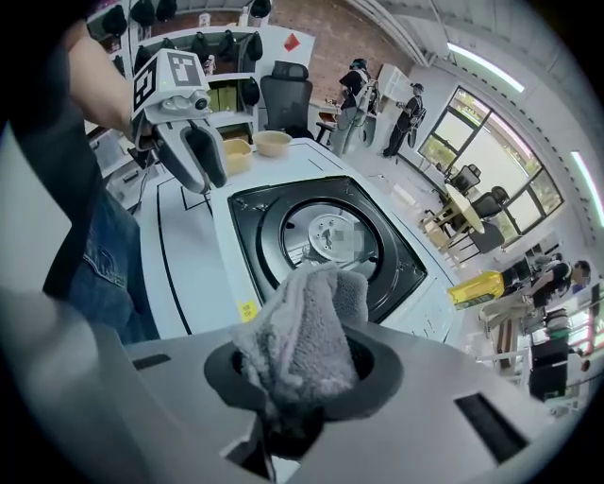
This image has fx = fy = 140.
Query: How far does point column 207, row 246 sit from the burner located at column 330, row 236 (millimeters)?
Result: 214 millimeters.
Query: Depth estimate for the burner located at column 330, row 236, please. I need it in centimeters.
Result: 18.0 centimeters.
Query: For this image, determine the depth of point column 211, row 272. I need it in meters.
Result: 0.208 meters.
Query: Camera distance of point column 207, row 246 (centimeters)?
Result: 22.8 centimeters.
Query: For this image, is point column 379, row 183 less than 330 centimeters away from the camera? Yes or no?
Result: Yes.
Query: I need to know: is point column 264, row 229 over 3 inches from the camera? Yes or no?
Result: Yes.
